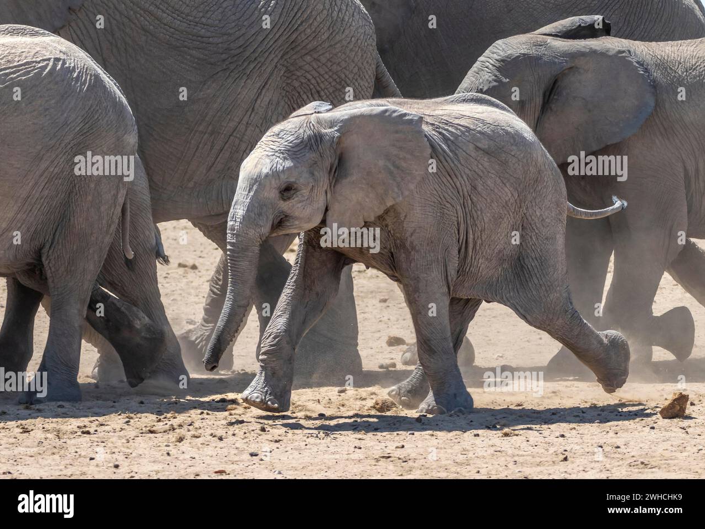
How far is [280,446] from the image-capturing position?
1155 cm

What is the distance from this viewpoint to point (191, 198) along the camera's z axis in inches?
675

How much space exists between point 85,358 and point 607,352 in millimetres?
5925

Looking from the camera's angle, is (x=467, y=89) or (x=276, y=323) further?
(x=467, y=89)

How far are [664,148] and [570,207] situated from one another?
2984 mm

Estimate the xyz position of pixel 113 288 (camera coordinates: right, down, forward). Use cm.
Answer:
(-131, 13, 1556)

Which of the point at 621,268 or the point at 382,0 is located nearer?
the point at 621,268

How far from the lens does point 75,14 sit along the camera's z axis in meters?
16.4

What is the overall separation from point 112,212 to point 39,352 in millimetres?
4990

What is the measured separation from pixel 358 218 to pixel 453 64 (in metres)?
8.21

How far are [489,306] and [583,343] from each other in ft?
30.2

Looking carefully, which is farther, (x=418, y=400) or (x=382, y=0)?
(x=382, y=0)

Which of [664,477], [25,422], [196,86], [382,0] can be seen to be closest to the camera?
[664,477]

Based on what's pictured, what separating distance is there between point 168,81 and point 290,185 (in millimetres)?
4296

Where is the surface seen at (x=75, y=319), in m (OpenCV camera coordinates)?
(-1.37, 0.27, 14.04)

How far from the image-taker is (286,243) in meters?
18.4

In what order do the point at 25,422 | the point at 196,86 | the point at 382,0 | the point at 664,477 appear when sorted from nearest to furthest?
1. the point at 664,477
2. the point at 25,422
3. the point at 196,86
4. the point at 382,0

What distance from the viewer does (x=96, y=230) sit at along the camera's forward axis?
45.9 ft

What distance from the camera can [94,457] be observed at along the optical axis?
1109cm

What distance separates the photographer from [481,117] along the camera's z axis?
13.7 metres

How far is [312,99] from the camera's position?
17390mm

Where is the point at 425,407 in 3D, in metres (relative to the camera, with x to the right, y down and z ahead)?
(0.34, 0.67, 13.22)

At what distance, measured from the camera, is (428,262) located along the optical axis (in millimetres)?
13086
